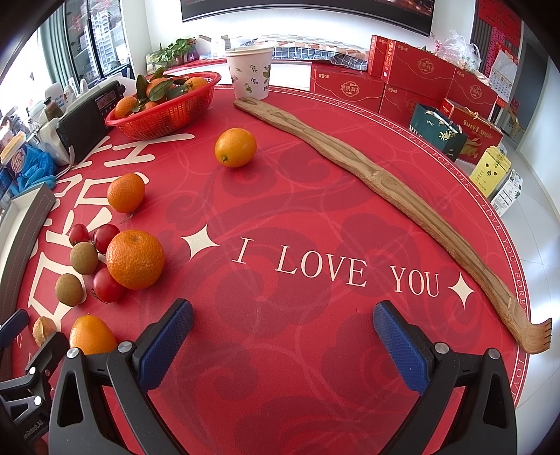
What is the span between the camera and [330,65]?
995 millimetres

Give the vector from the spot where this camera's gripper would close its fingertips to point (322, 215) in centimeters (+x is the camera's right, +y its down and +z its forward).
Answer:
(2.7, -5.3, 2.1)

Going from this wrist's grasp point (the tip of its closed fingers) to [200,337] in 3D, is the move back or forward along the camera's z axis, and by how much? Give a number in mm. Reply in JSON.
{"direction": "back", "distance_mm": 25}

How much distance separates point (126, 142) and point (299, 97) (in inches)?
10.56

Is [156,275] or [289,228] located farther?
[289,228]

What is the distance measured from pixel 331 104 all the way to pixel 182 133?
0.212 meters

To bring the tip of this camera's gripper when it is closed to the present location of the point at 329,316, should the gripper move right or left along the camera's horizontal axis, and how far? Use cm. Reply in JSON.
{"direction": "right", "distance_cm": 2.5}

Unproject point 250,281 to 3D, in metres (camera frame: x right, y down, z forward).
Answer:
(-0.019, 0.025, 0.123)

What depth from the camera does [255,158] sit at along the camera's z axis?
186 mm

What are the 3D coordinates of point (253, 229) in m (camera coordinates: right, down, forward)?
(-0.019, -0.007, 0.144)

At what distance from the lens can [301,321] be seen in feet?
0.363

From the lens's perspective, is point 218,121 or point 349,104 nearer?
point 218,121

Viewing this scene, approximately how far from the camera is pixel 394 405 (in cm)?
8.0

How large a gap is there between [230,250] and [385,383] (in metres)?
0.123

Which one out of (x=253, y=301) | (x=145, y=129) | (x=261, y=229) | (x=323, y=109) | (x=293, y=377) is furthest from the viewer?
(x=323, y=109)

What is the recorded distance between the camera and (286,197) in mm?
159

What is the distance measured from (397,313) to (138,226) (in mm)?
187

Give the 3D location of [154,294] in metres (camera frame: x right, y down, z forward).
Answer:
(-0.081, 0.035, 0.117)

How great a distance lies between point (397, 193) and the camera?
0.502 feet

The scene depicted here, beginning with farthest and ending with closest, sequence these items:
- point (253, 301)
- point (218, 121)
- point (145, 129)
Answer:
point (218, 121), point (145, 129), point (253, 301)

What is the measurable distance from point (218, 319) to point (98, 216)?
0.543 feet

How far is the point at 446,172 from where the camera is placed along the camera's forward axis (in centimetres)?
19.1

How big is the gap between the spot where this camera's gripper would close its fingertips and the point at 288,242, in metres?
0.036

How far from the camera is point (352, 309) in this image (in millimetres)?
114

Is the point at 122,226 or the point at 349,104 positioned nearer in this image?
the point at 122,226

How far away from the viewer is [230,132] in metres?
0.158

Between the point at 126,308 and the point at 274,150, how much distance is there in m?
0.182
